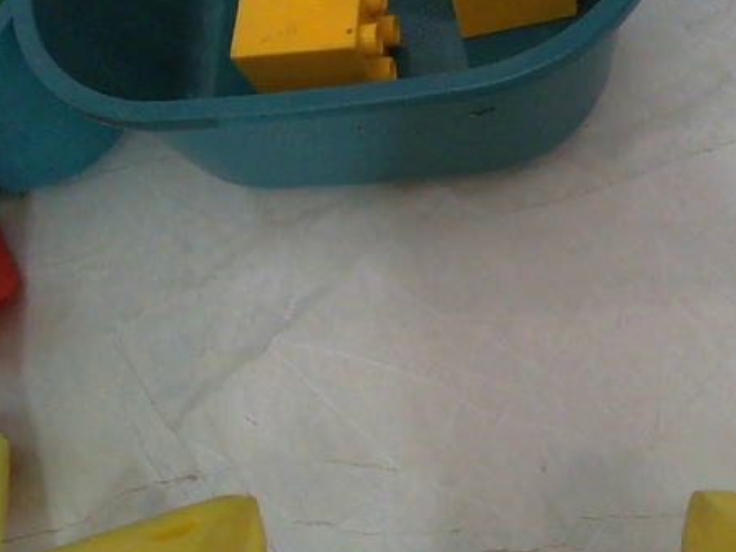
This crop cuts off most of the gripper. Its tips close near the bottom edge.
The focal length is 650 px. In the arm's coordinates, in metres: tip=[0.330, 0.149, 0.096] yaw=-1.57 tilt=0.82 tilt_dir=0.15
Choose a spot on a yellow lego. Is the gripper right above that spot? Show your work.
Yellow lego: at (315, 27)
Where the gripper would land: (524, 523)
Offset right in the image ~ -0.051 m
Offset up in the image ~ 0.135 m
Image right, in the arm's axes = (cos(yaw), sin(yaw)) = (cos(-1.57), sin(-1.57)) = (0.001, -1.000)
Image up, in the arm's axes = (-sin(yaw), cos(yaw)) = (1.000, 0.001)
Move = offset right * image right + offset up * image up = -0.051 * (0.001, -1.000) + 0.135 * (1.000, 0.001) = (0.135, 0.051) m
New position = tip + move = (0.330, 0.149) + (0.135, 0.051) = (0.465, 0.200) m
Distance to move = sqrt(0.135**2 + 0.051**2) = 0.144 m
Lined up (within 0.02 m)? 0.144 >= 0.02, so no
